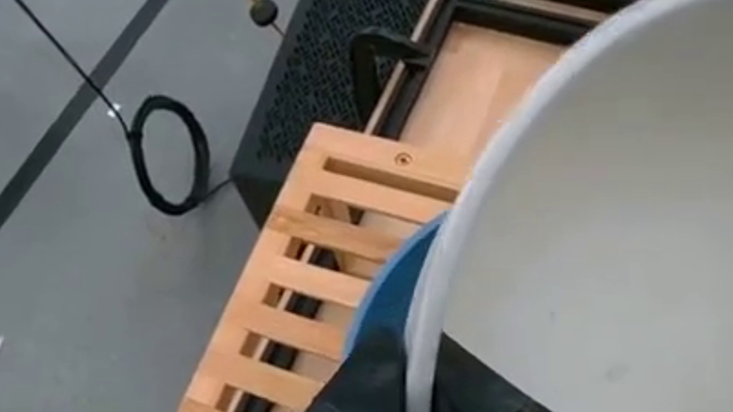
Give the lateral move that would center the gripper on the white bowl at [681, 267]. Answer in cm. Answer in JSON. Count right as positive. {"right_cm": 6.8}
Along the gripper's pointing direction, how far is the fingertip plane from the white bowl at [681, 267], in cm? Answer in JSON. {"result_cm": 3.7}
